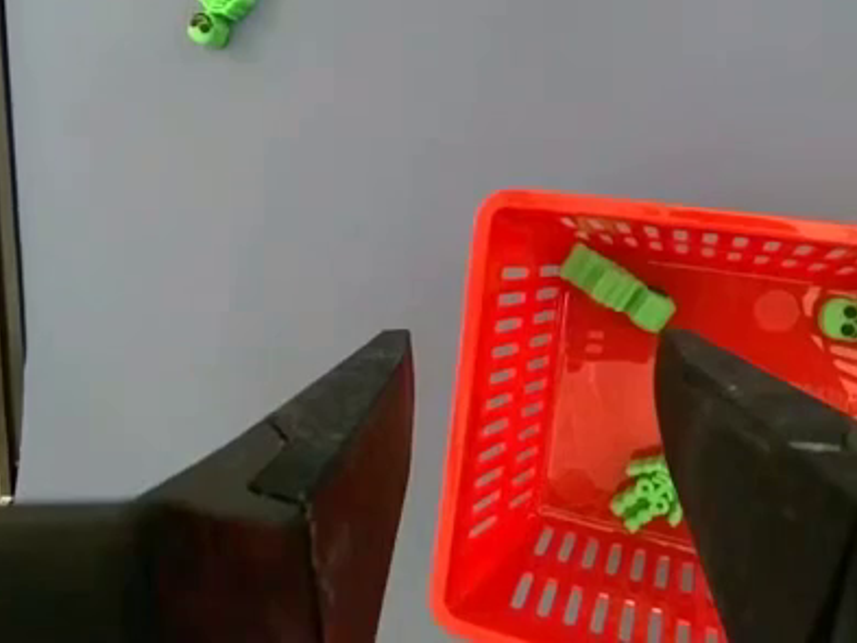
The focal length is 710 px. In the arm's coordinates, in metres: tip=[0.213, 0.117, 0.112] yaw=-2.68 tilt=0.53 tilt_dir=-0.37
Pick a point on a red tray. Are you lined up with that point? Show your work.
Red tray: pixel (496, 428)
Spot straight below the gripper: (635, 322)
Gap right in the picture: about -0.033 m
Gap up in the picture: about -0.027 m
Picture right, in the arm's axes = (cos(yaw), sin(yaw)) = (cos(-2.68), sin(-2.68)) = (-0.895, -0.445)
Picture up, in the arm's axes = (-sin(yaw), cos(yaw)) = (0.445, -0.895)
Move = gap right * picture right + gap up * picture up = -0.033 * (-0.895, -0.445) + (-0.027) * (0.445, -0.895) = (0.018, 0.039) m
Target = tip + move = (0.213, 0.117) + (0.018, 0.039) = (0.231, 0.156) m
Length of the move = sqrt(0.018^2 + 0.039^2) = 0.043 m
Lined up (within 0.02 m)? 0.043 >= 0.02, so no
